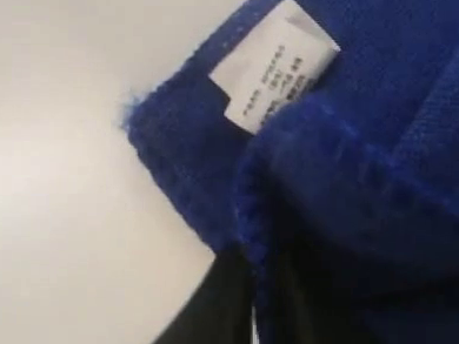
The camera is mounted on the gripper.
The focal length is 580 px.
Ignoring sideways offset, the white label is ahead of the fingertips along the tool axis by 2.6 centimeters.
The TCP must translate sideways to align with the white label, by 0.3 centimeters to the right.
In the tool frame, the up-or-down offset from the tool line to the white label is 3.9 centimeters up.
